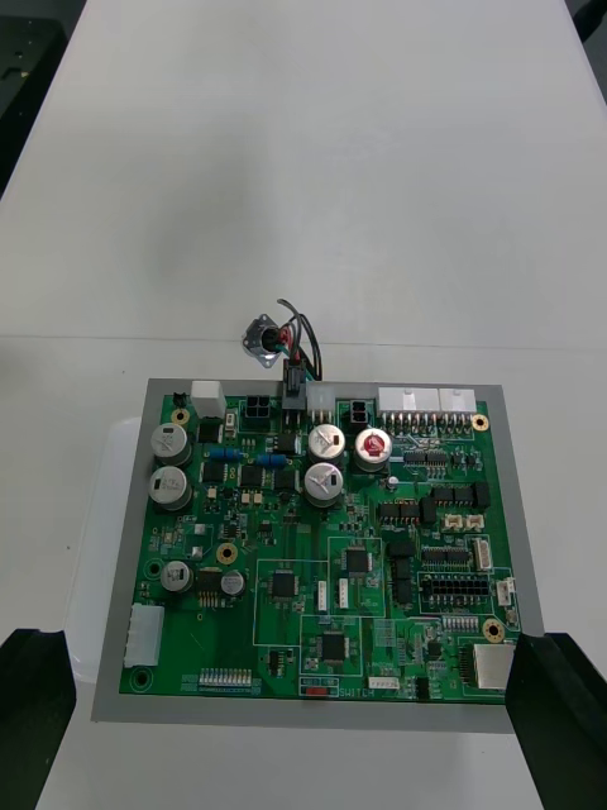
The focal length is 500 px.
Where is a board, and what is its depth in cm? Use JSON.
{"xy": [372, 591], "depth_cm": 22.6}
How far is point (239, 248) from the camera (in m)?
0.51
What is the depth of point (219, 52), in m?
0.68
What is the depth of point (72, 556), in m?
0.37
